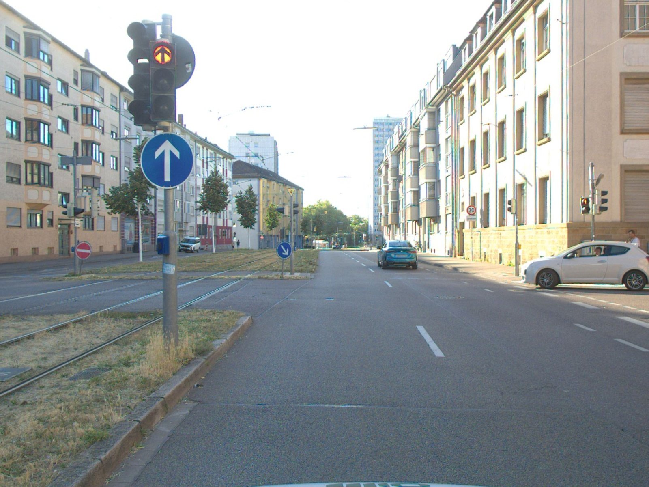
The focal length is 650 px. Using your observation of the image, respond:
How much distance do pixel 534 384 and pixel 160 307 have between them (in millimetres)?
9033

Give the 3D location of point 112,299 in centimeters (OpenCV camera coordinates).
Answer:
(-514, 129, 1601)

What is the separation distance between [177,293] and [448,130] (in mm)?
34430

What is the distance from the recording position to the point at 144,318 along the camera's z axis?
12.3 m

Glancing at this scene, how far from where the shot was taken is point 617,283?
64.8 feet

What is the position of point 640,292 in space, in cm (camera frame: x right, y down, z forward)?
(884, 130, 1810)

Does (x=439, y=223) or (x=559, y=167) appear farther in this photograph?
(x=439, y=223)

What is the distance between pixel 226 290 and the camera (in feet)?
60.4

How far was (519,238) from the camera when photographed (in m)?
31.1

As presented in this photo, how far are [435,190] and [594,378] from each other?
154ft

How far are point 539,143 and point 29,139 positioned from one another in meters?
34.5

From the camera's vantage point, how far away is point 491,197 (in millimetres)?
36298

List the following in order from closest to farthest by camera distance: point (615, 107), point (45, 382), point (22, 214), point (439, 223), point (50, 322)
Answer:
point (45, 382), point (50, 322), point (615, 107), point (22, 214), point (439, 223)

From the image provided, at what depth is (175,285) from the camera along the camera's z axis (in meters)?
20.6

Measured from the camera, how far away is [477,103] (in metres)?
39.2

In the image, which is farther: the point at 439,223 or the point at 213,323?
the point at 439,223

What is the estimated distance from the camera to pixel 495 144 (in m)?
35.3

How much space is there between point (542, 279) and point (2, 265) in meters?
34.1

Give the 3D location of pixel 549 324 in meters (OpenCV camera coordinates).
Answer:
(4.10, 1.41, 11.84)

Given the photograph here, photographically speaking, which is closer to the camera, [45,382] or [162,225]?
[45,382]

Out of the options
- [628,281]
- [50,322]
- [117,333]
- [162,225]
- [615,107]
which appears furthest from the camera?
[162,225]

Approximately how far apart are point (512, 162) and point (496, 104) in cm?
457

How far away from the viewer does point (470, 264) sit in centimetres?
3391
